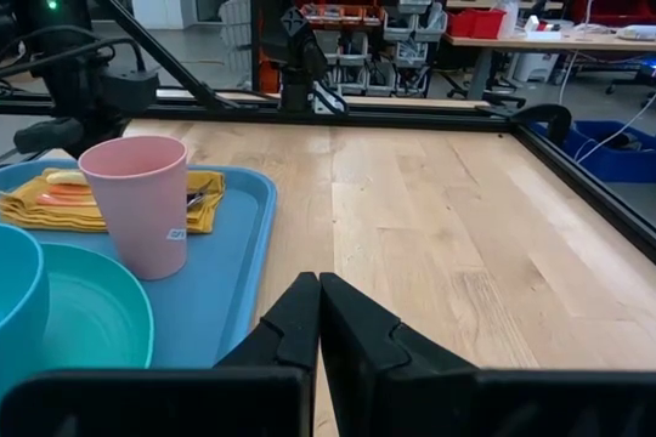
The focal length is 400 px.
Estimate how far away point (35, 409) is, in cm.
3.6
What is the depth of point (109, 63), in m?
0.424
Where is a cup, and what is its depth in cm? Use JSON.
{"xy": [136, 200], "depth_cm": 29.5}
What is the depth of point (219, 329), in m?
0.300
